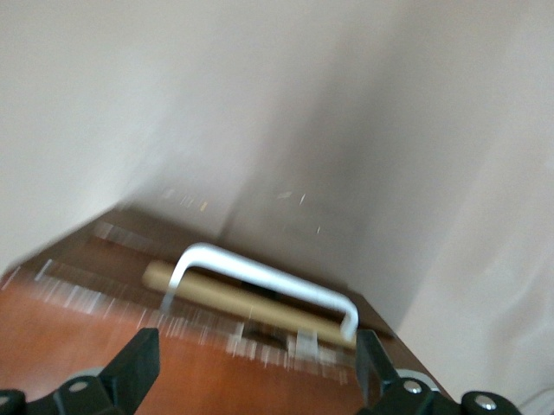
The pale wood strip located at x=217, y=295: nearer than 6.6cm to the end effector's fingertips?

No.

